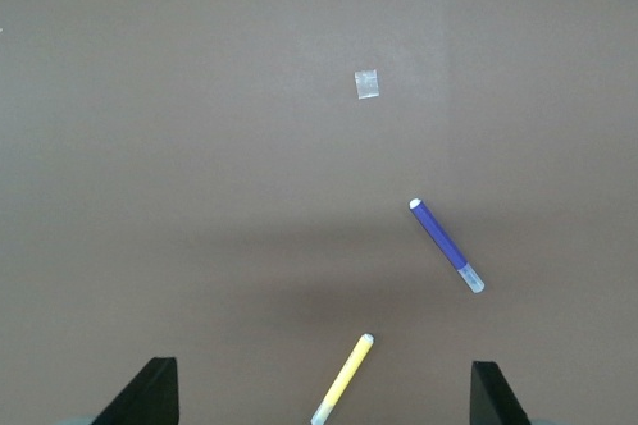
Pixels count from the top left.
The side of the gripper that the purple pen at pixel column 420, row 210 is on is the right.
